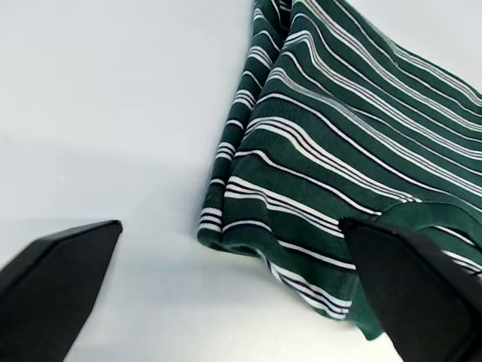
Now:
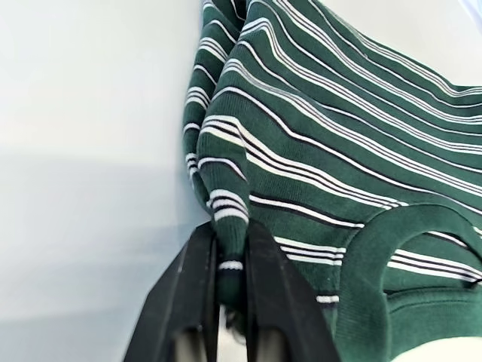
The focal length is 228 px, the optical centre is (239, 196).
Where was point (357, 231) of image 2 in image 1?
[375, 218]
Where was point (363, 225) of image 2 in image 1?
[381, 213]
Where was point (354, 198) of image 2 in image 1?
[374, 190]
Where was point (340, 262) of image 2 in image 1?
hidden
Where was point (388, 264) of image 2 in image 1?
hidden
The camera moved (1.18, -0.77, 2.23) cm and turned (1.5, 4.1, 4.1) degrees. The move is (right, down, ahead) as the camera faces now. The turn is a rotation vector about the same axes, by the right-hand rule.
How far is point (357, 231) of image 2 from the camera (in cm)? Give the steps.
In image 1: (375, 218)
Lens distortion: small
Without the rotation = (375, 218) rotated by (-1.5, -4.1, -4.1) degrees = (355, 214)
Shift in y = 214 - 231 = -17 px
Pixels from centre = 214 - 196 = 18 px
Depth = (focal length × move down - pixels from centre × move ahead) / shift = (228 × (-0.77) - 18 × 2.23) / (-17) = (-175.56 - 40.14) / (-17) = -215.7 / (-17) = 12.7 cm
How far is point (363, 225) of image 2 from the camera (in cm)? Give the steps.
In image 1: (381, 213)
Lens distortion: small
Without the rotation = (381, 213) rotated by (-1.5, -4.1, -4.1) degrees = (361, 209)
Shift in y = 209 - 225 = -16 px
Pixels from centre = 209 - 196 = 13 px
Depth = (focal length × move down - pixels from centre × move ahead) / shift = (228 × (-0.77) - 13 × 2.23) / (-16) = (-175.56 - 28.99) / (-16) = -204.55 / (-16) = 12.8 cm
